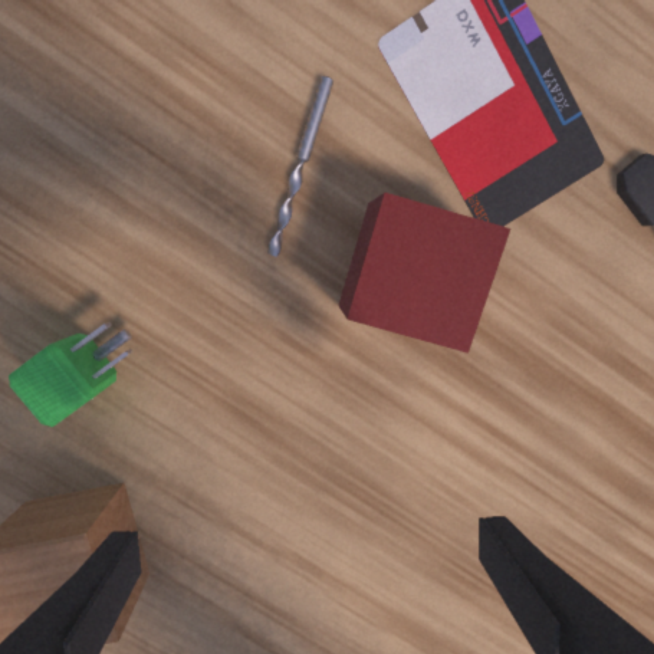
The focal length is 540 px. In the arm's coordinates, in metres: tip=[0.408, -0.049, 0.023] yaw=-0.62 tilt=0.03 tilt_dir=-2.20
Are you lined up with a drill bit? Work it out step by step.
Drill bit: at (302, 158)
Going straight down, the gripper lands at: (305, 422)
Error right in the image ≈ 0.004 m
Error up in the image ≈ 0.107 m
Image right, in the arm's axes = (cos(yaw), sin(yaw)) = (cos(-0.62), sin(-0.62)) = (0.814, -0.581)
Image up, in the arm's axes = (-sin(yaw), cos(yaw)) = (0.581, 0.814)
Move = error right * image right + error up * image up = 0.004 * (0.814, -0.581) + 0.107 * (0.581, 0.814) = (0.065, 0.085) m
Goal = tip + move = (0.408, -0.049) + (0.065, 0.085) = (0.473, 0.036) m
Distance to move = sqrt(0.065^2 + 0.085^2) = 0.107 m
Lined up (within 0.02 m)? 0.107 >= 0.02, so no
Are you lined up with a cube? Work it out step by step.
Cube: at (49, 554)
Going straight down, the gripper lands at: (305, 422)
Error right in the image ≈ -0.094 m
Error up in the image ≈ -0.030 m
Image right, in the arm's axes = (cos(yaw), sin(yaw)) = (cos(-0.62), sin(-0.62)) = (0.814, -0.581)
Image up, in the arm's axes = (-sin(yaw), cos(yaw)) = (0.581, 0.814)
Move = error right * image right + error up * image up = -0.094 * (0.814, -0.581) + (-0.030) * (0.581, 0.814) = (-0.094, 0.030) m
Goal = tip + move = (0.408, -0.049) + (-0.094, 0.030) = (0.314, -0.019) m
Distance to move = sqrt((-0.094)^2 + 0.030^2) = 0.099 m
Lined up (within 0.02 m)? 0.099 >= 0.02, so no
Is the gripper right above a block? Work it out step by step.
Block: at (421, 270)
Going straight down, the gripper lands at: (305, 422)
Error right in the image ≈ 0.041 m
Error up in the image ≈ 0.065 m
Image right, in the arm's axes = (cos(yaw), sin(yaw)) = (cos(-0.62), sin(-0.62)) = (0.814, -0.581)
Image up, in the arm's axes = (-sin(yaw), cos(yaw)) = (0.581, 0.814)
Move = error right * image right + error up * image up = 0.041 * (0.814, -0.581) + 0.065 * (0.581, 0.814) = (0.071, 0.029) m
Goal = tip + move = (0.408, -0.049) + (0.071, 0.029) = (0.479, -0.020) m
Distance to move = sqrt(0.071^2 + 0.029^2) = 0.077 m
Lined up (within 0.02 m)? 0.077 >= 0.02, so no
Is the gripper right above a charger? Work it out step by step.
Charger: at (66, 374)
Going straight down, the gripper lands at: (305, 422)
Error right in the image ≈ -0.085 m
Error up in the image ≈ 0.033 m
Image right, in the arm's axes = (cos(yaw), sin(yaw)) = (cos(-0.62), sin(-0.62)) = (0.814, -0.581)
Image up, in the arm's axes = (-sin(yaw), cos(yaw)) = (0.581, 0.814)
Move = error right * image right + error up * image up = -0.085 * (0.814, -0.581) + 0.033 * (0.581, 0.814) = (-0.050, 0.076) m
Goal = tip + move = (0.408, -0.049) + (-0.050, 0.076) = (0.358, 0.027) m
Distance to move = sqrt((-0.050)^2 + 0.076^2) = 0.091 m
Lined up (within 0.02 m)? 0.091 >= 0.02, so no
